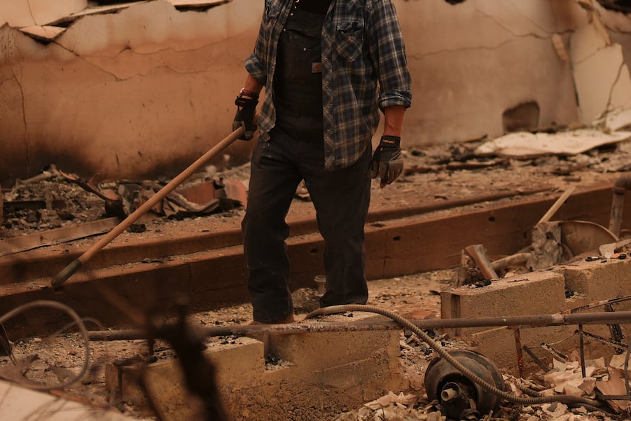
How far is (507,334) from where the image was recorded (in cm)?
593

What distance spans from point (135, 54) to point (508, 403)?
161 inches

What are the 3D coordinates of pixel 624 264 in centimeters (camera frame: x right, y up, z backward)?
(162, -28, -631)

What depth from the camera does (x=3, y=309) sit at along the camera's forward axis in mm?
5840

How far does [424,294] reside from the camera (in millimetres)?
7045

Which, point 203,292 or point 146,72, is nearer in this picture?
point 203,292

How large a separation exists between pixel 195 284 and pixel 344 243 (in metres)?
1.40

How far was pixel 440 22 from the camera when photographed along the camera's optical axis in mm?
9662

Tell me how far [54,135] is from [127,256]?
1543 millimetres

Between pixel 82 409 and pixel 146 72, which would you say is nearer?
pixel 82 409

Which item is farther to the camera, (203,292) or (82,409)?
(203,292)

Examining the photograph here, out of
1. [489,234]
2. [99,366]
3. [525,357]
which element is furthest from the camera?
[489,234]

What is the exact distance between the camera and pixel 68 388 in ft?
13.4

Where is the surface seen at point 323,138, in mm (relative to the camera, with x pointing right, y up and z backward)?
(34, 314, -5250)

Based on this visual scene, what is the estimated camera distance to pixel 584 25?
34.6ft

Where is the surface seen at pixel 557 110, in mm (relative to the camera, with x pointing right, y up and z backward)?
(2132, 882, -10570)

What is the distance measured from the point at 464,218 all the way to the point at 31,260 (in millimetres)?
2787

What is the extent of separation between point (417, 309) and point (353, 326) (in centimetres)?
177

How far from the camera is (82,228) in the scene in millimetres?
6854

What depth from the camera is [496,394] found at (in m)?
4.88

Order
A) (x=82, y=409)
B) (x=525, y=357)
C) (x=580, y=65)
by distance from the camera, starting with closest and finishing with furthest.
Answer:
(x=82, y=409), (x=525, y=357), (x=580, y=65)

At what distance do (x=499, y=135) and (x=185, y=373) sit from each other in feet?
26.9

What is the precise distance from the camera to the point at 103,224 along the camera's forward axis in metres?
6.95
